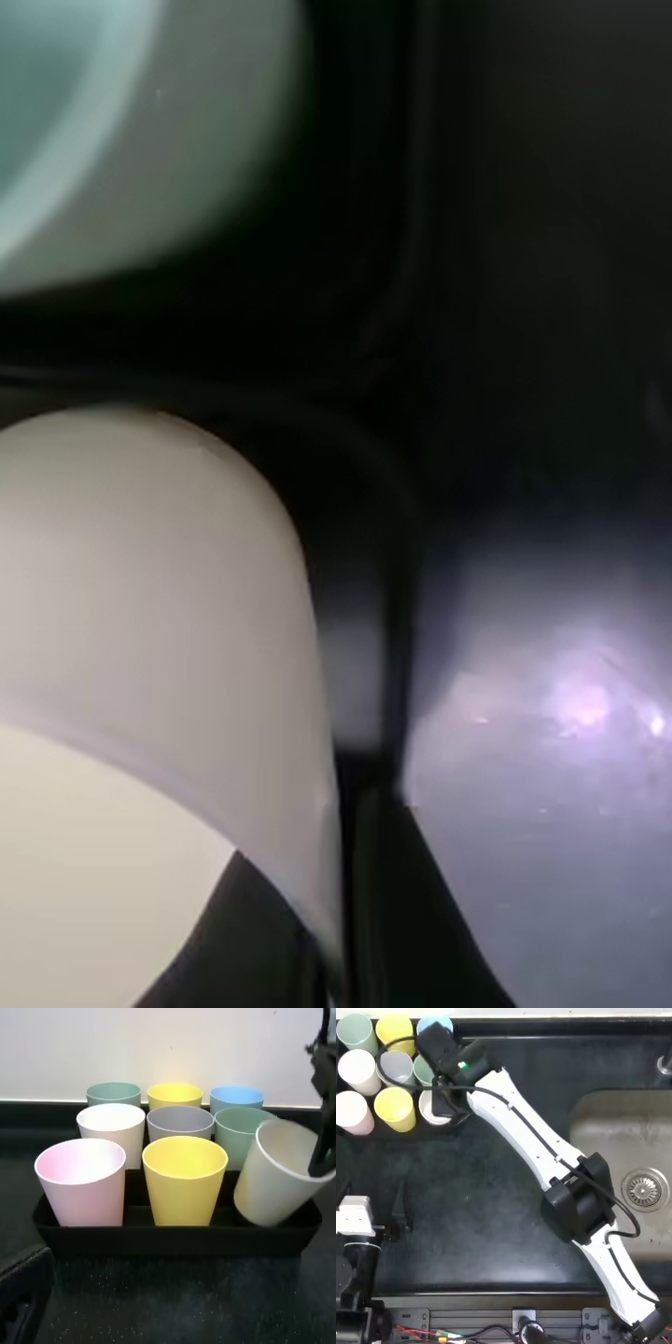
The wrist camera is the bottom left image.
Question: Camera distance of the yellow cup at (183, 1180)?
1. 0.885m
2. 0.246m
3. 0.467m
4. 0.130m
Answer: 2

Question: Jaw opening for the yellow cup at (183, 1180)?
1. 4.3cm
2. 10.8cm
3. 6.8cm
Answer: 3

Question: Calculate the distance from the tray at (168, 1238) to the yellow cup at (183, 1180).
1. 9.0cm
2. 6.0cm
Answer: 2

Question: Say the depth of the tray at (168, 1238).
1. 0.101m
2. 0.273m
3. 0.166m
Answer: 2

